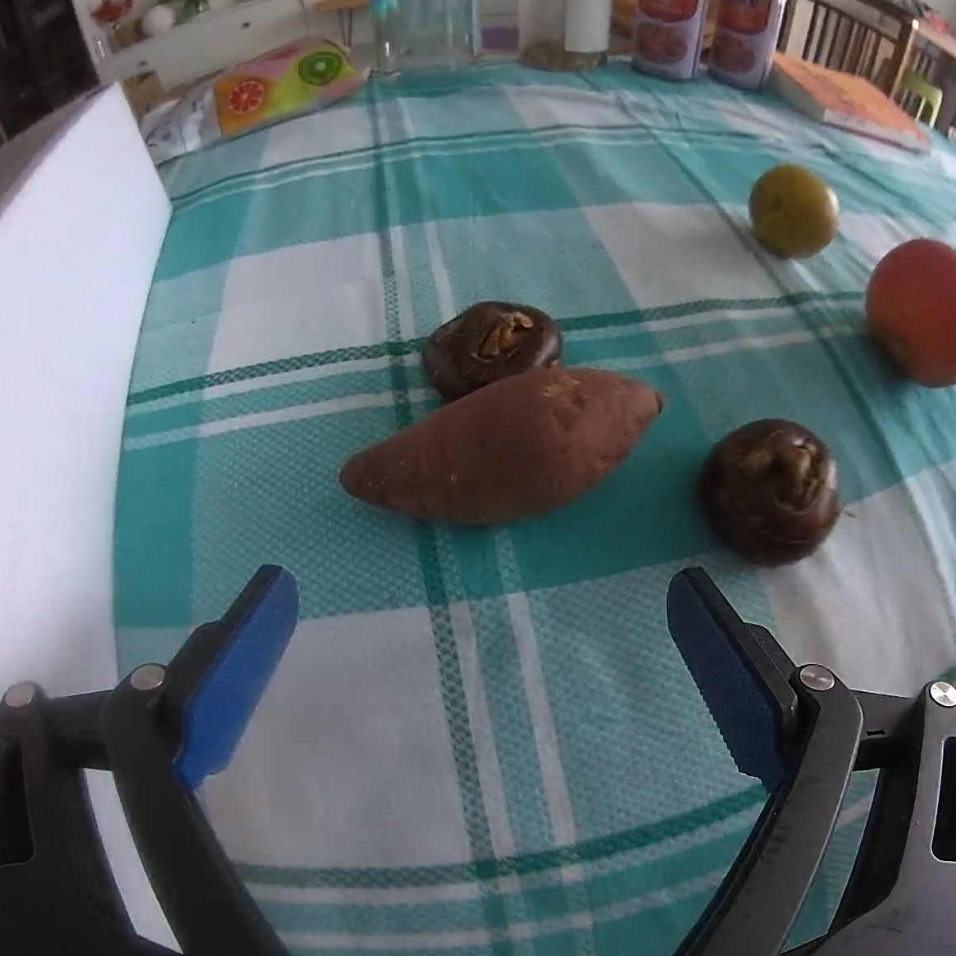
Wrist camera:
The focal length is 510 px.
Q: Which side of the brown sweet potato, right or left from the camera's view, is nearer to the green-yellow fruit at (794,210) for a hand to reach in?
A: right
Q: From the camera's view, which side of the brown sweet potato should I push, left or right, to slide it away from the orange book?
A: right
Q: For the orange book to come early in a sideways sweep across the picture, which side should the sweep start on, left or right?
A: right
